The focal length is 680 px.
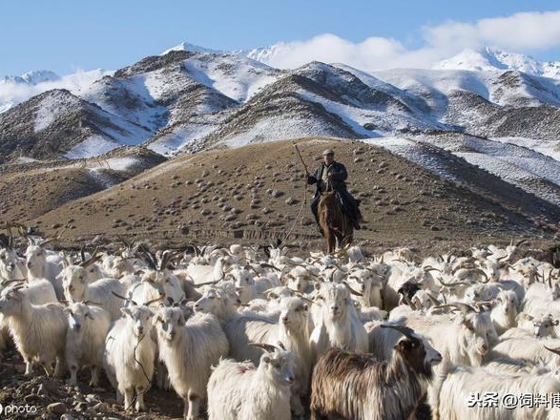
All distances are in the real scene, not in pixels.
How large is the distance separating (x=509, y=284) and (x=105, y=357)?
742 centimetres

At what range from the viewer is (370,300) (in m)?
12.8

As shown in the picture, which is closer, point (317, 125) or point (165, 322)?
point (165, 322)

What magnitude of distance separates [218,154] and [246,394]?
4958 cm

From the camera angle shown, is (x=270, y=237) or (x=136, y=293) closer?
(x=136, y=293)

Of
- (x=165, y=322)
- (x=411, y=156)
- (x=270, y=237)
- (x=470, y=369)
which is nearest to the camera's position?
(x=470, y=369)

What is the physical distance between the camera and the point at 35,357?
988 cm

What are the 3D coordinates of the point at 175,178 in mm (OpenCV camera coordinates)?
(-7822, -2383, 50679)

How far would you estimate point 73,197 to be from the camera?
61042 millimetres

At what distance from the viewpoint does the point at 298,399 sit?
8.10m

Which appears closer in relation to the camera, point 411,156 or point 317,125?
point 411,156

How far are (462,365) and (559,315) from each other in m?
3.19

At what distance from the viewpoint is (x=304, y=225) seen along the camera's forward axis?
1466 inches

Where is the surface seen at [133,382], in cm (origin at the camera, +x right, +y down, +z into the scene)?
(-192, 225, 888)

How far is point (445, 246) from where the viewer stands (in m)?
27.1

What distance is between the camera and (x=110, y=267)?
16.8 m

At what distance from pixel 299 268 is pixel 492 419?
22.3 ft

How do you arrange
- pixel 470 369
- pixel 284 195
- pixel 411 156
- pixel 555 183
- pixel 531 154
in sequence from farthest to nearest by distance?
pixel 531 154
pixel 555 183
pixel 411 156
pixel 284 195
pixel 470 369

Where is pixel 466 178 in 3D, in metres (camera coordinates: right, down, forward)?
(13.46, -2.24, 48.95)

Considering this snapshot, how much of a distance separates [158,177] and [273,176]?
11.1 meters

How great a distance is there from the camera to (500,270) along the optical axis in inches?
593

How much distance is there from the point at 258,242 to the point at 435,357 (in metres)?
24.9

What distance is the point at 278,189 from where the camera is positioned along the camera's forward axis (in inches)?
1721
